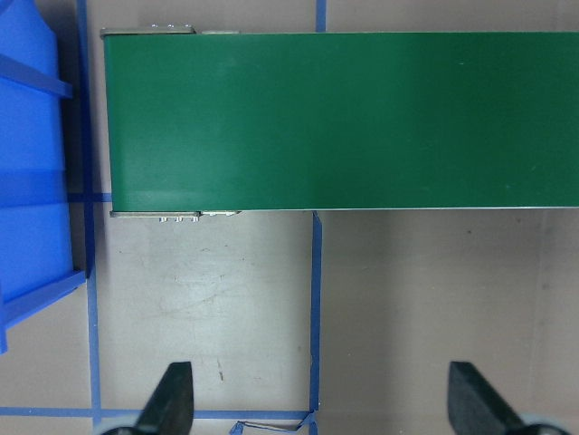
gripper lateral delta to the blue bin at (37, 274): left: 244 millimetres
gripper advance to level with the blue bin: 216 millimetres
